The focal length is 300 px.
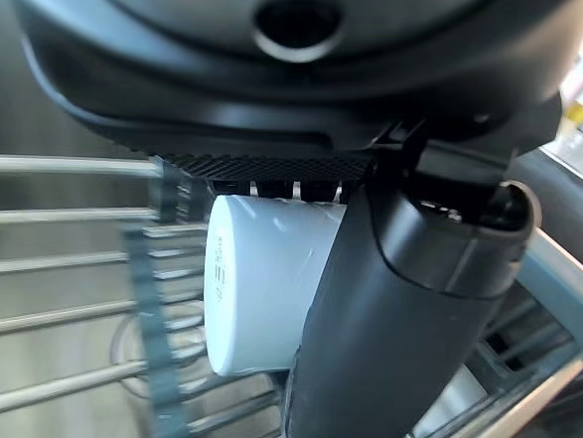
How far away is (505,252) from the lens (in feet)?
0.211

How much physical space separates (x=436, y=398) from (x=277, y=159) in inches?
3.22

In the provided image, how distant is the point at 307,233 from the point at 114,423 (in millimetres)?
128

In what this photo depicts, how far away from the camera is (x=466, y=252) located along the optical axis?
6.4 cm

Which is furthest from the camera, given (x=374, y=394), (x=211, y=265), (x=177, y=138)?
(x=211, y=265)

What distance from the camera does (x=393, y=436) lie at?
0.092 metres

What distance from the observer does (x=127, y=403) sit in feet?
0.467

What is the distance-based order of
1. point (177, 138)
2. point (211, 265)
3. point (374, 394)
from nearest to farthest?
point (177, 138)
point (374, 394)
point (211, 265)

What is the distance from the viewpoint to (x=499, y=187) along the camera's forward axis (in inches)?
2.73

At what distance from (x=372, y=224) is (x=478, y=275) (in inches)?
1.02

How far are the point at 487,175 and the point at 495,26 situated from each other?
0.033m

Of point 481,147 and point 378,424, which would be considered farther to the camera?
point 378,424

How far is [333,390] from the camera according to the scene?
90 millimetres

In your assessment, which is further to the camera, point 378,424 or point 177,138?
point 378,424

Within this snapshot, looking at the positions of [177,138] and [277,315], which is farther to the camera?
[277,315]

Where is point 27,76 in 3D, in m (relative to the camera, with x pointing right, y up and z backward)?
(-0.197, 0.106, -0.235)

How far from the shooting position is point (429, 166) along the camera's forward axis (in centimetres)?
6.6

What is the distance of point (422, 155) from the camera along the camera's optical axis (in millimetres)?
65

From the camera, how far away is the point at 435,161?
0.213 feet

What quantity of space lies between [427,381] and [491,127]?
6.7cm

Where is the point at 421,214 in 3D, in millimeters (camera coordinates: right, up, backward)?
(28, 1, -63)

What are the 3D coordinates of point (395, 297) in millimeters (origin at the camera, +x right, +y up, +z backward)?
(25, -19, -72)

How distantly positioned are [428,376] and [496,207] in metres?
0.048
